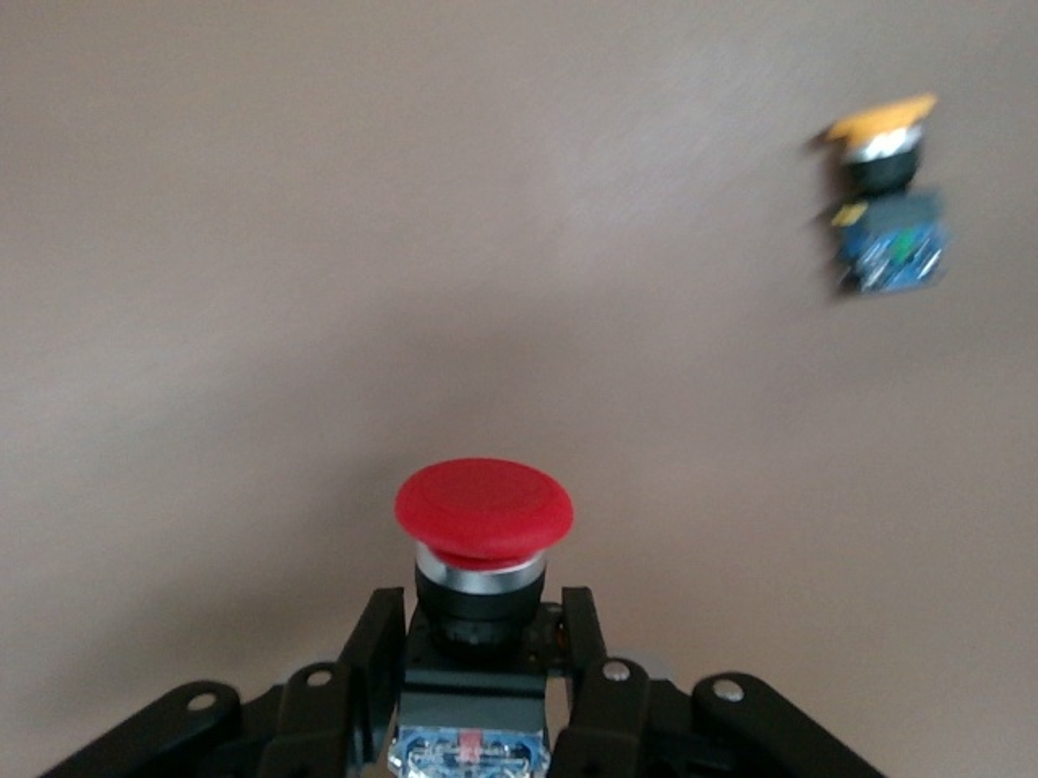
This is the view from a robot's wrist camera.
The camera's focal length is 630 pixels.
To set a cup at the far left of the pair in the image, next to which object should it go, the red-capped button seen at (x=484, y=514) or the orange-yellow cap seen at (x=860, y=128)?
The red-capped button
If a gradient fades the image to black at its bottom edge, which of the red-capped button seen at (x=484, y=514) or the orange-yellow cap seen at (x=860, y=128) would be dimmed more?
The red-capped button
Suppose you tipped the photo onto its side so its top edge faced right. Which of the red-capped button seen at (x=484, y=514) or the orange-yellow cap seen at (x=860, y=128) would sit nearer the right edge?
The orange-yellow cap
